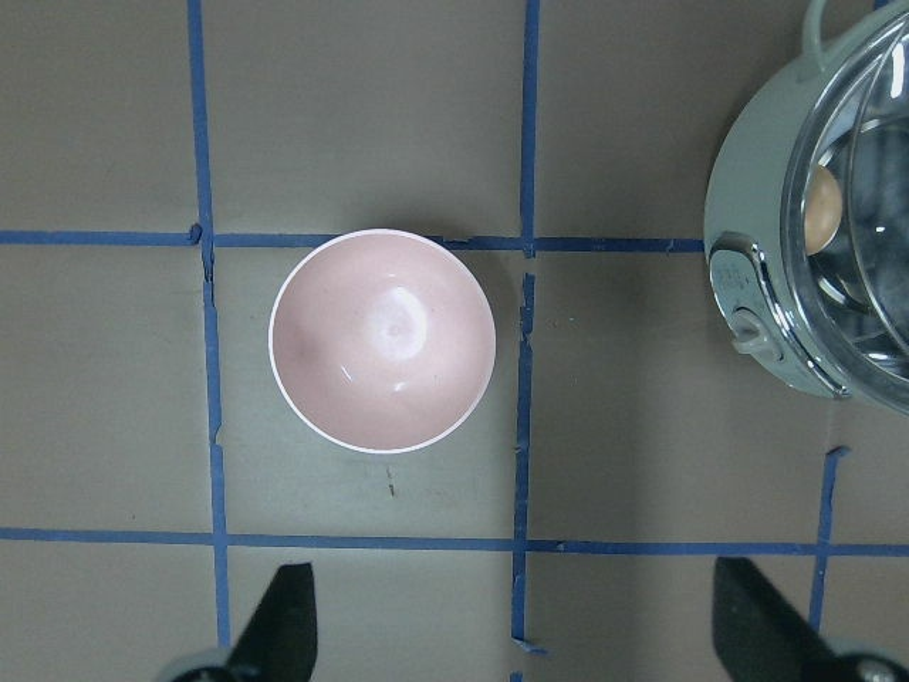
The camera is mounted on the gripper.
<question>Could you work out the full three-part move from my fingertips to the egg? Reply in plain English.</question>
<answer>You'd move 8.4 inches to the right, 4.7 inches up and 10.5 inches forward.</answer>
